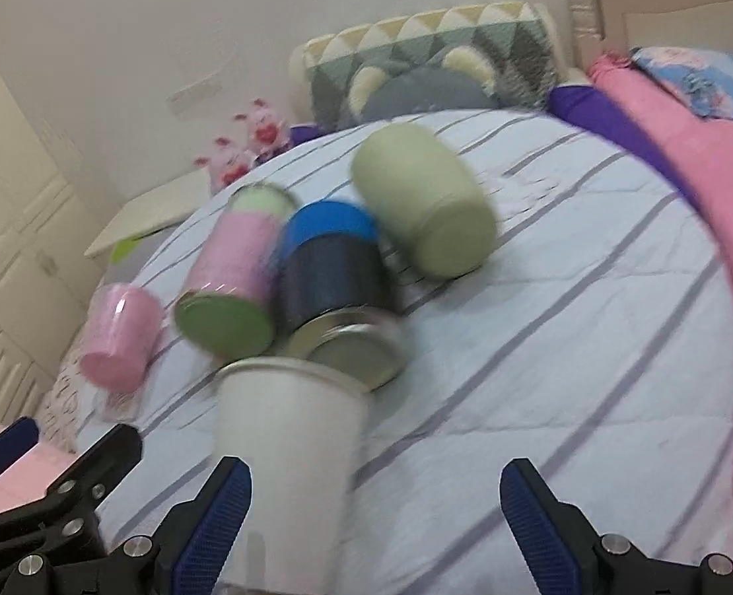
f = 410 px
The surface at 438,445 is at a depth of 178 millimeters.
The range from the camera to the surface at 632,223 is 239 millimeters.
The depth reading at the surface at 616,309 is 195 millimeters.
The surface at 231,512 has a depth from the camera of 92 millimeters.
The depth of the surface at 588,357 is 181 millimeters.
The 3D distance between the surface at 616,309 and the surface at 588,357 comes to 39 millimeters.
